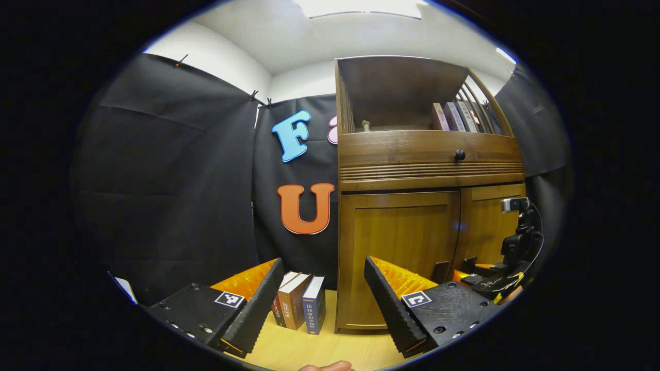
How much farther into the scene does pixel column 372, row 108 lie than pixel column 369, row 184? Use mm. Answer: 409 mm
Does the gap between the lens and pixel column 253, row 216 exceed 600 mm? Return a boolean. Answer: True
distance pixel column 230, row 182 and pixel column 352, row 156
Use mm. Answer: 612 mm
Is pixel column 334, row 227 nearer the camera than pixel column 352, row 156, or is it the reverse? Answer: Pixel column 352, row 156
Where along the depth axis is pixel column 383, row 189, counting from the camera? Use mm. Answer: 312 mm
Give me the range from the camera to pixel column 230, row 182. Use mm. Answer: 675 mm
